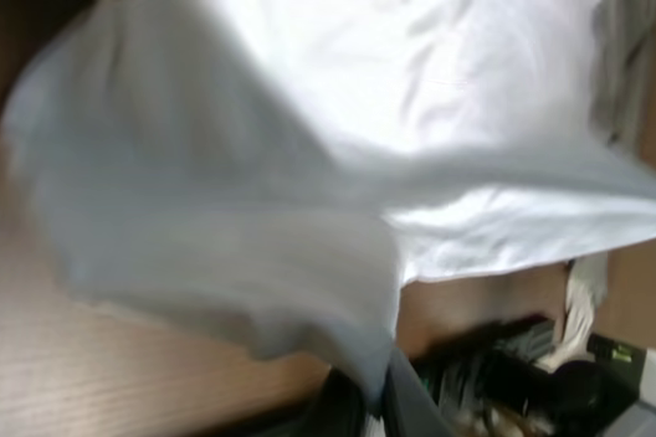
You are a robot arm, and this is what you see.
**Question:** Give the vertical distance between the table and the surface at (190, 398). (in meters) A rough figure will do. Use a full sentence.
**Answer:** Measured up from the table, the surface at (190, 398) is at 0.00 m.

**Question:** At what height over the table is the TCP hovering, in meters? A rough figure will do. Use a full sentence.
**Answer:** The tool tip's height over the table is 0.18 m.

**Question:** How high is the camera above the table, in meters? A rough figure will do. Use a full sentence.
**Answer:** The lens's height over the table is 0.24 m.

